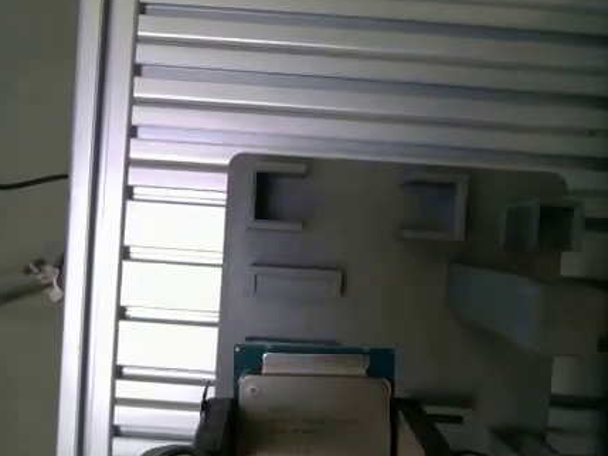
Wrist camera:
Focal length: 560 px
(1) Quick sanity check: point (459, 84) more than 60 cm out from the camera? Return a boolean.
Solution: false
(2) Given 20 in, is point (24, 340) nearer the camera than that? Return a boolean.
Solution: false
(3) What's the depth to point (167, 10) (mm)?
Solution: 362
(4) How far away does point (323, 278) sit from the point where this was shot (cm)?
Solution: 35.2
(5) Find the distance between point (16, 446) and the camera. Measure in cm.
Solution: 117.3
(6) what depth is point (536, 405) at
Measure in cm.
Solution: 37.1
